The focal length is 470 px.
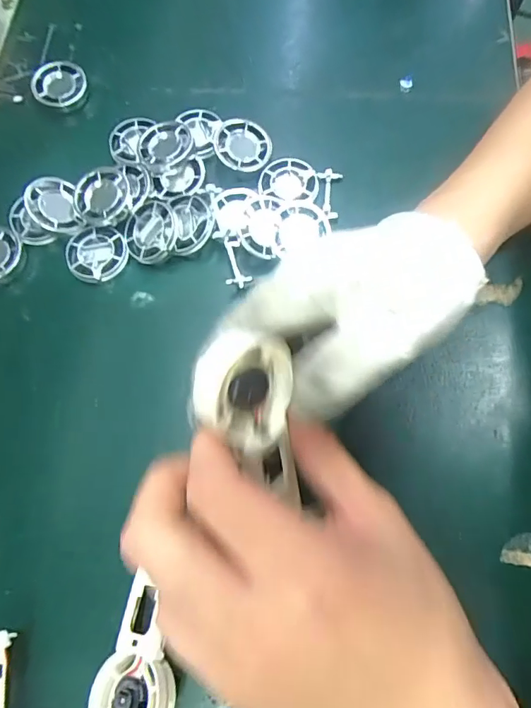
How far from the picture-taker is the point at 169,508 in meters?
0.16

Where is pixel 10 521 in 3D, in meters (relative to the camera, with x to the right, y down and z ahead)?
(-0.140, 0.092, 0.259)

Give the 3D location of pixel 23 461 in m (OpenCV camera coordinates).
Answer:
(-0.138, 0.061, 0.270)

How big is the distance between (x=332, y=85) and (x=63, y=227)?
22.5 centimetres

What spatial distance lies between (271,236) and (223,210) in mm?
38

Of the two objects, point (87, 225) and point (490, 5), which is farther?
point (490, 5)

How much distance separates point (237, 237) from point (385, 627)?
0.734 feet

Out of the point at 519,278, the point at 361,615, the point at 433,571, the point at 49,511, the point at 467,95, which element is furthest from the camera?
the point at 467,95

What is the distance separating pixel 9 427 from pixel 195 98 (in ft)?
0.87

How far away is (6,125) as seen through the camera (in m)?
0.35

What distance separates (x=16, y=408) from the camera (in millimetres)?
276

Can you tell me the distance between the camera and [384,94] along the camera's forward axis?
34.3 centimetres

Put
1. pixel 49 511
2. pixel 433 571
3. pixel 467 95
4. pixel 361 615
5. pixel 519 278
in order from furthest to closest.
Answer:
pixel 467 95
pixel 519 278
pixel 49 511
pixel 433 571
pixel 361 615

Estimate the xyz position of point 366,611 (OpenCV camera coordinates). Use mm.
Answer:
(31, 78, 144)

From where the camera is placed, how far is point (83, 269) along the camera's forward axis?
0.976 ft

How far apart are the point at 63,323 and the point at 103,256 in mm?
50

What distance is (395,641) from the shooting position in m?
0.14

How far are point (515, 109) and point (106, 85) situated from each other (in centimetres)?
29.0

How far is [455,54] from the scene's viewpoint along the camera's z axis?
0.36 m

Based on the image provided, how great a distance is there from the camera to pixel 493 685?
0.523ft

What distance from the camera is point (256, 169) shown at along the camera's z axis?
1.046ft

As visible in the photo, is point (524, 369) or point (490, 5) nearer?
point (524, 369)

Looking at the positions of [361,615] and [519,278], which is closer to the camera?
[361,615]
